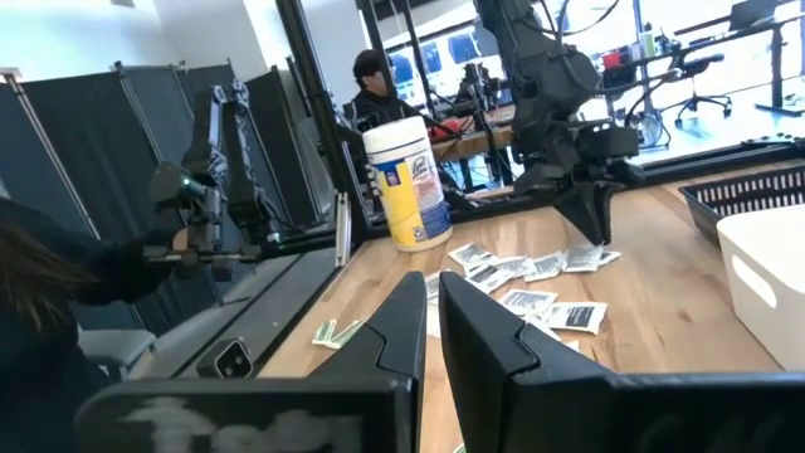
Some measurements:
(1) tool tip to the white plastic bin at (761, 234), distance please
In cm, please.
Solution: 36.9 centimeters
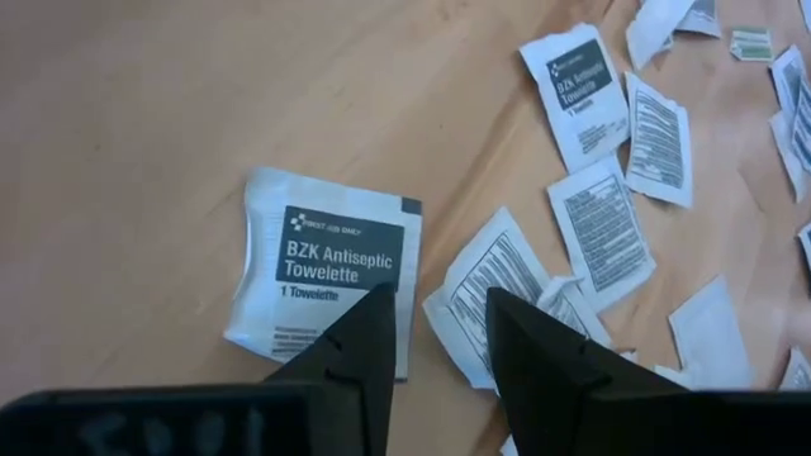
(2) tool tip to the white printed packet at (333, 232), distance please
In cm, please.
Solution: 3.8 centimeters
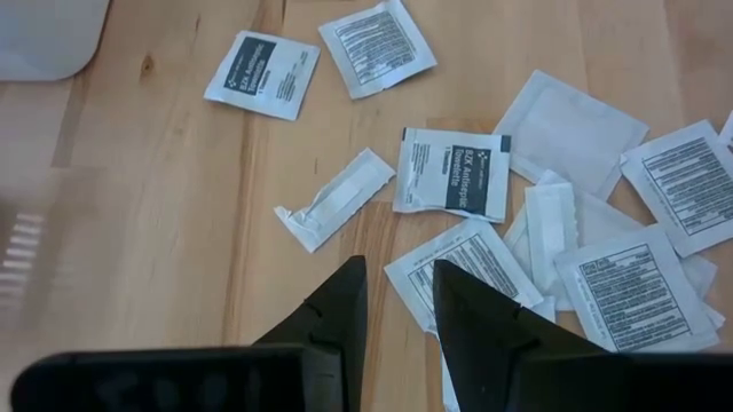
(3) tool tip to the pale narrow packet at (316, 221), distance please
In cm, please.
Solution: 9.2 centimeters
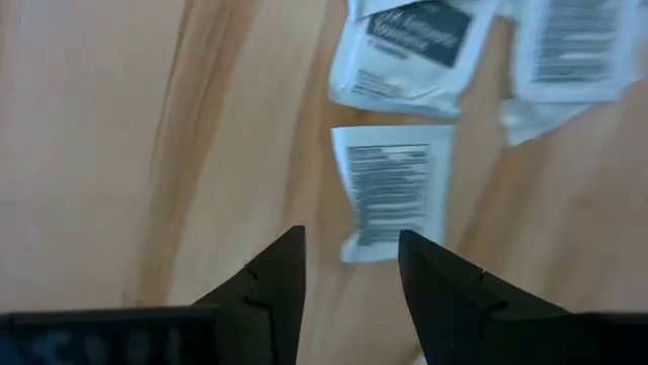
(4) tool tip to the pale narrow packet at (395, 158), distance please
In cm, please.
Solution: 3.9 centimeters
